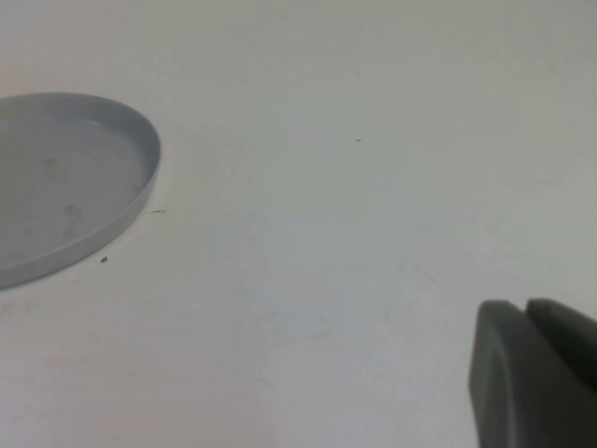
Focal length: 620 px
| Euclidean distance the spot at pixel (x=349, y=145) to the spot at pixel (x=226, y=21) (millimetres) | 231 |
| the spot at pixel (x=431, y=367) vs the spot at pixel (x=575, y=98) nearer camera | spot at pixel (x=431, y=367) |
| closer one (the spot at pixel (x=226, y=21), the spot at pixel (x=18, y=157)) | spot at pixel (x=18, y=157) |
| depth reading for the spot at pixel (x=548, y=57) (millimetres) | 520 |
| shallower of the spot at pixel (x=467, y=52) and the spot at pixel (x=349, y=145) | spot at pixel (x=349, y=145) |
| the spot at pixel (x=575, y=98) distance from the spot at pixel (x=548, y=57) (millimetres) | 69 |
